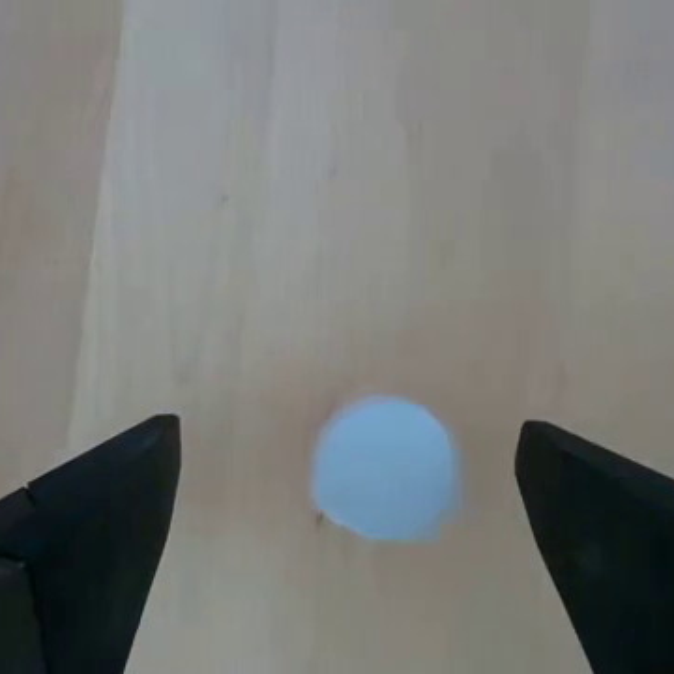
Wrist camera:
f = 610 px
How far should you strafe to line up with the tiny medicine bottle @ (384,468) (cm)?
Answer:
0.6 to the right
